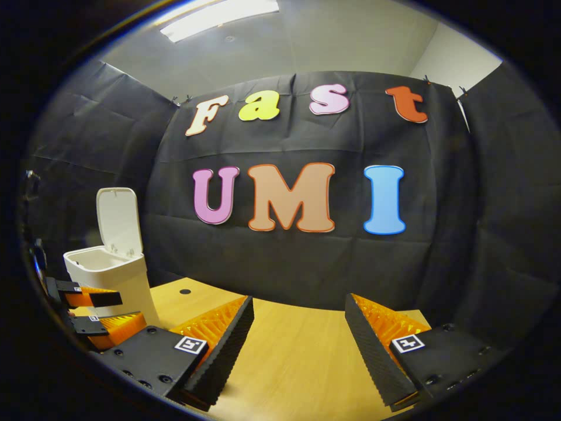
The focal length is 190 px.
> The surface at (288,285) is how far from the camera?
Depth: 720 mm.
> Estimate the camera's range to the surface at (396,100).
Estimated at 653 mm.
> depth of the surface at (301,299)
695 mm, roughly.
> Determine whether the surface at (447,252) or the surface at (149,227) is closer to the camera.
It's the surface at (447,252).
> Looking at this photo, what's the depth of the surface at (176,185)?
Estimated at 1016 mm.
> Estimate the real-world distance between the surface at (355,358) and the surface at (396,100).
They're about 1141 mm apart.
